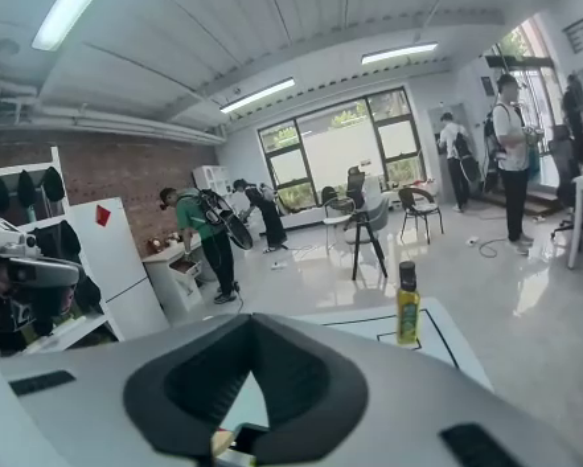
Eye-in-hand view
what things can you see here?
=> there's a bottle on a table, some chairs, a few people, a white fridge, shelves, a brick wall and big windows.
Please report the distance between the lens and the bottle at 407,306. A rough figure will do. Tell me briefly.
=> The depth of the bottle at 407,306 is 0.4 meters.
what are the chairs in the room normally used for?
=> sitting on
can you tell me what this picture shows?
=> a wide-angle view over a dark gripper of a bright room with a shiny floor, where several people wearing backpack-like gear are standing around and a bottle sits on a white surface up front.
